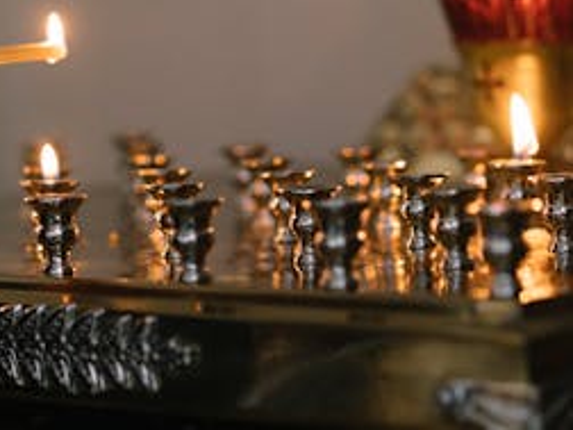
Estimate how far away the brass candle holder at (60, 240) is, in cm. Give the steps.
Edge pixels: (56, 192), (60, 278)
True span ≈ 3.5 cm
Span in pixels = √((60 − 56)² + (278 − 192)²) = 86 px
Focal length ≈ 3110 px
Distance from the camera = focal length × true span / span in pixels = 3110 × 3.5 / 86 = 126.6 cm
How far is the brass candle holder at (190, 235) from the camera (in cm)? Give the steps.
Edge pixels: (192, 197), (201, 284)
True span ≈ 3.4 cm
Span in pixels = √((201 − 192)² + (284 − 197)²) = 87 px
Distance from the camera = focal length × true span / span in pixels = 3110 × 3.4 / 87 = 121.5 cm
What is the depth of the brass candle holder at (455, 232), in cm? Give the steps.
Edge pixels: (458, 184), (450, 291)
True span ≈ 4.1 cm
Span in pixels = √((458 − 450)² + (291 − 184)²) = 107 px
Distance from the camera = focal length × true span / span in pixels = 3110 × 4.1 / 107 = 119.2 cm
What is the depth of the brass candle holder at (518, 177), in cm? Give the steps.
Edge pixels: (485, 166), (544, 166)
True span ≈ 2.4 cm
Span in pixels = 544 − 485 = 59 px
Distance from the camera = focal length × true span / span in pixels = 3110 × 2.4 / 59 = 126.5 cm
